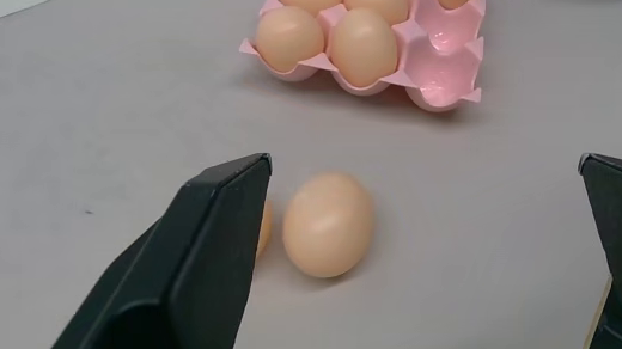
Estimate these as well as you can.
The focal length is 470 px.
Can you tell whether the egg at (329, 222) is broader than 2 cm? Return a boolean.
true
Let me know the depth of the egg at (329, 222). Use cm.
Its depth is about 18.3 cm.
